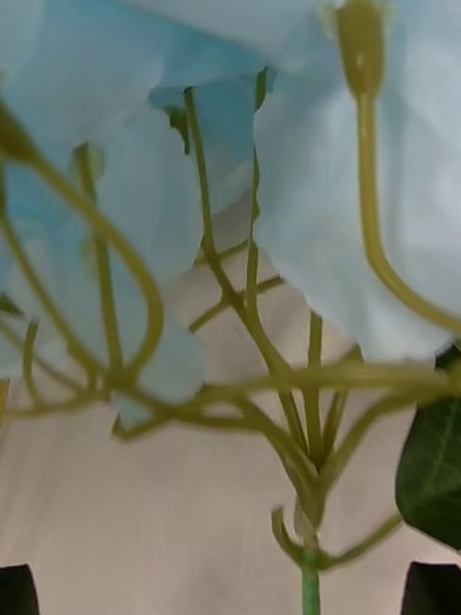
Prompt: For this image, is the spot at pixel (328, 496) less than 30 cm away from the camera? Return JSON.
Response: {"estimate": true}

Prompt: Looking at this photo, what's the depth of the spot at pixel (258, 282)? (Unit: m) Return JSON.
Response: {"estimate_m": 0.130}

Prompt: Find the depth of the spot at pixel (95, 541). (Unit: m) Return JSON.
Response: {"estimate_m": 0.155}

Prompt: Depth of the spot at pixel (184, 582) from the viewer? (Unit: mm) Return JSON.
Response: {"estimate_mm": 150}

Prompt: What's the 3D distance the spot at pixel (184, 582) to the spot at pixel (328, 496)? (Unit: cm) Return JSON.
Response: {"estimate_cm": 5.1}

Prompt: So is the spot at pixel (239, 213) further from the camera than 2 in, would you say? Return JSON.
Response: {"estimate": true}

